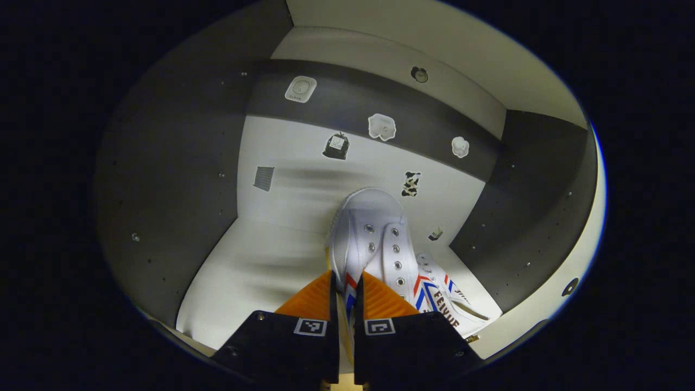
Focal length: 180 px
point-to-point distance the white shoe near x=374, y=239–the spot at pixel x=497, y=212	325 mm.
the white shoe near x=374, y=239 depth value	155 mm.
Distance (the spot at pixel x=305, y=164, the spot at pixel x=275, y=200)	88 mm.
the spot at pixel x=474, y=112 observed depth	238 mm.
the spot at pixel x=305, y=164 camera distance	255 mm.
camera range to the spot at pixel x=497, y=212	275 mm.
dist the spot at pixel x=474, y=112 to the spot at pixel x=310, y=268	448 mm.
